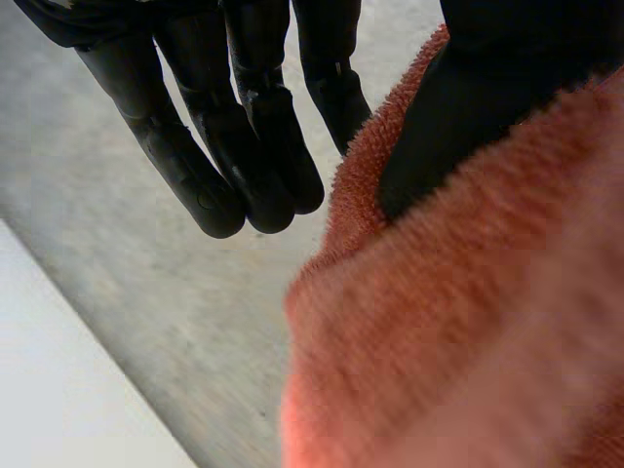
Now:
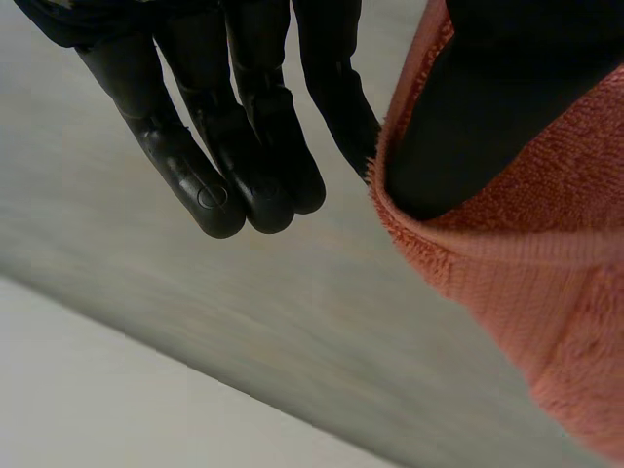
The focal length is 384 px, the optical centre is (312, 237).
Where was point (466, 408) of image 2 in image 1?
out of view
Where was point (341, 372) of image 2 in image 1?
out of view
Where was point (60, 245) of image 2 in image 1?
[110, 271]
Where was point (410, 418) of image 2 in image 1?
out of view
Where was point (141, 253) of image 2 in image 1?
[178, 307]
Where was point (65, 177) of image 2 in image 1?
[141, 213]
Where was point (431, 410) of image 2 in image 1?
out of view
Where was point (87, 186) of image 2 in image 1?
[156, 227]
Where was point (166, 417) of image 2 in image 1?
out of view
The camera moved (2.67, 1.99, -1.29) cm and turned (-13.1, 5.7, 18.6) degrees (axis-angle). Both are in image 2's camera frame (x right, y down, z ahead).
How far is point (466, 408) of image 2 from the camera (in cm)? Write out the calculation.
Match in image 1: out of view, so can't triangulate
Depth ~ 52.1 cm
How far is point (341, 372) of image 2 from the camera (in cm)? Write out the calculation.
Match in image 1: out of view, so can't triangulate
Depth ~ 54.3 cm
